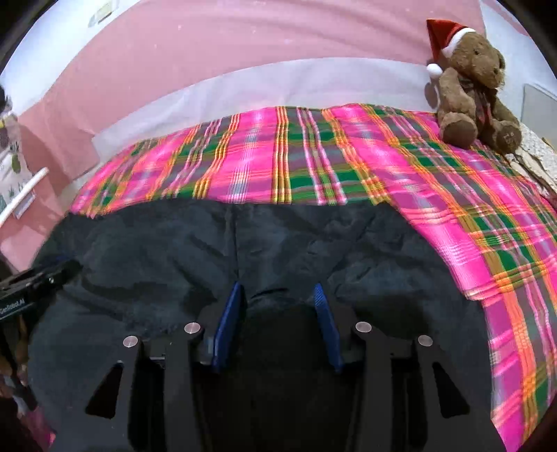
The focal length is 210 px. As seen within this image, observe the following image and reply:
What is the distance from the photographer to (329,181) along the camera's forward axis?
1.044 feet

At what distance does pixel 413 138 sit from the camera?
405 mm

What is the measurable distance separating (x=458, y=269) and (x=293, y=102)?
2.103 ft

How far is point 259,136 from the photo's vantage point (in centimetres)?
47.3

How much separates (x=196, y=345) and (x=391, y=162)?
0.408m

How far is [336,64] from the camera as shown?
1.584 feet

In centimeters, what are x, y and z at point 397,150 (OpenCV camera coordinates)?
(25.2, -17.6, 37.6)

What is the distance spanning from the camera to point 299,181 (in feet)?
1.088

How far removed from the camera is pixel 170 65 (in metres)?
0.482

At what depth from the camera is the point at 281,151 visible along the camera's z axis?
41.0 cm

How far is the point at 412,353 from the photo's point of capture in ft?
0.194

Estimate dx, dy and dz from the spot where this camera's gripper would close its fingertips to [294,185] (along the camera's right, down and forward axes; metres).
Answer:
(0.025, -0.112, 0.198)

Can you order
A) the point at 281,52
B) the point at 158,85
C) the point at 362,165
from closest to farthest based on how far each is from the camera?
1. the point at 362,165
2. the point at 281,52
3. the point at 158,85

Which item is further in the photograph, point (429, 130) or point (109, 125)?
point (109, 125)

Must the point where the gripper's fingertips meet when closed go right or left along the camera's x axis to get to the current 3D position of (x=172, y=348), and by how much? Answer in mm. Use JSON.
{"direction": "left", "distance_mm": 37}

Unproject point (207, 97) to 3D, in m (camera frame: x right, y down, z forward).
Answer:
(-0.232, -0.453, 0.580)

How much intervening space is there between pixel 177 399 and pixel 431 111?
0.892 m

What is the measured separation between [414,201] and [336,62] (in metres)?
0.524

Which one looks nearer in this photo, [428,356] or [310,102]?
[428,356]

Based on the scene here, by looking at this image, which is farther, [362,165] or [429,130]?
[429,130]

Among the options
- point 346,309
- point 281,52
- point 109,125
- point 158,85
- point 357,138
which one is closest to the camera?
point 346,309

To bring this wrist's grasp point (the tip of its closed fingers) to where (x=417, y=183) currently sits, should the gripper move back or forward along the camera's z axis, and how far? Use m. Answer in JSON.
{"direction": "forward", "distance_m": 0.159}

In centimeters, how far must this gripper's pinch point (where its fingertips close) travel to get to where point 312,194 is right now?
20.3

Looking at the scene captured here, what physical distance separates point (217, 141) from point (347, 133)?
322mm

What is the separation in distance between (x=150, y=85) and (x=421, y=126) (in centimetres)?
88.3

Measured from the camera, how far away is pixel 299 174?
0.346 m

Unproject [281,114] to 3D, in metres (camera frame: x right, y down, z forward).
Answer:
(0.011, -0.351, 0.564)
